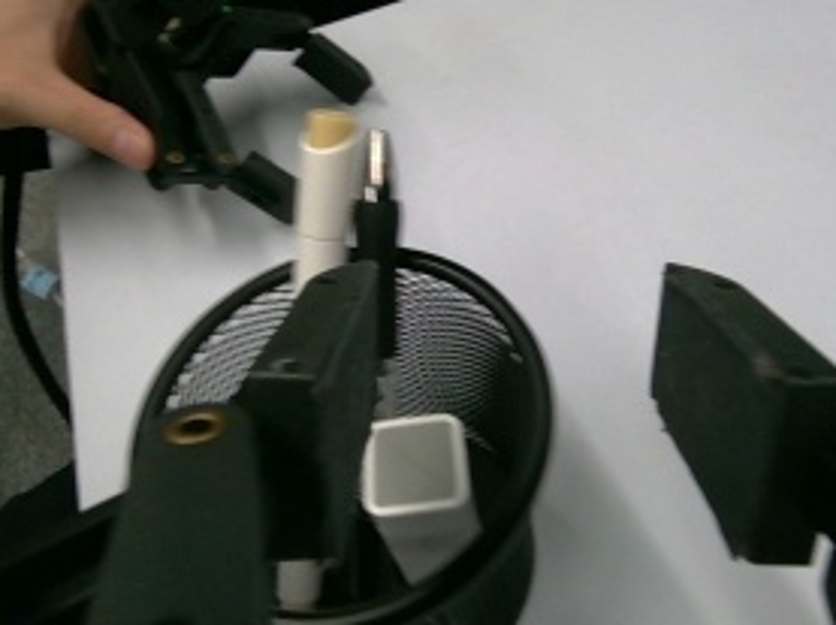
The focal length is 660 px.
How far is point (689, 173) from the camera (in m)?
0.314
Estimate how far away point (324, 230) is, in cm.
15.1
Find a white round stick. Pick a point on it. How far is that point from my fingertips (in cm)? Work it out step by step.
Where the fingertips would meet: pixel (503, 300), depth ≈ 11.2 cm
White round stick: pixel (321, 194), depth ≈ 14.9 cm
Forward = object depth - fingertip depth = 14.9 - 11.2 = 3.7 cm
Right of the fingertips ≈ -3.8 cm
Down from the fingertips ≈ -2.2 cm
Distance = √(forward² + right² + down²) = √(3.7² + (-3.8)² + (-2.2)²) = 5.7 cm
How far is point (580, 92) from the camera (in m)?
0.363
